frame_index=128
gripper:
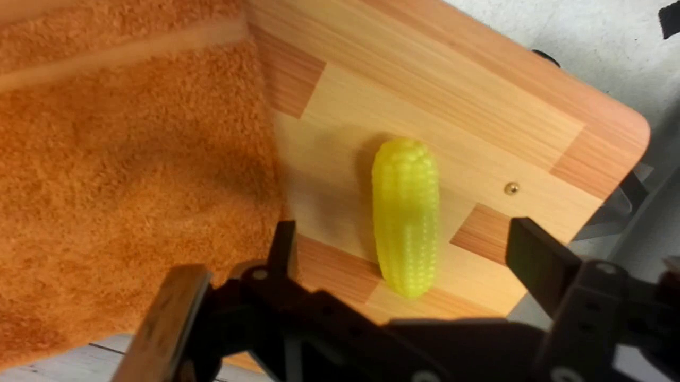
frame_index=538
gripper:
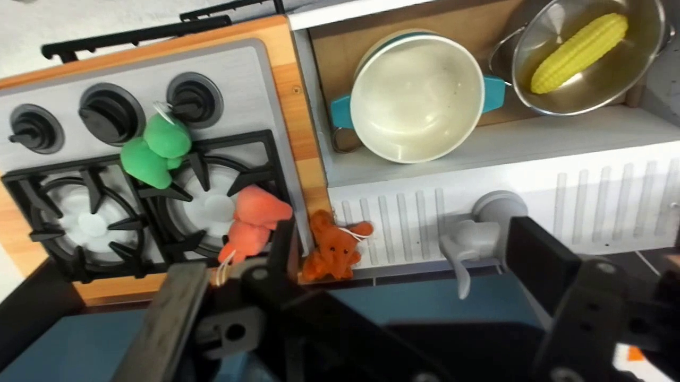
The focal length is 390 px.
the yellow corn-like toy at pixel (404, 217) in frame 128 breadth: 4 centimeters.
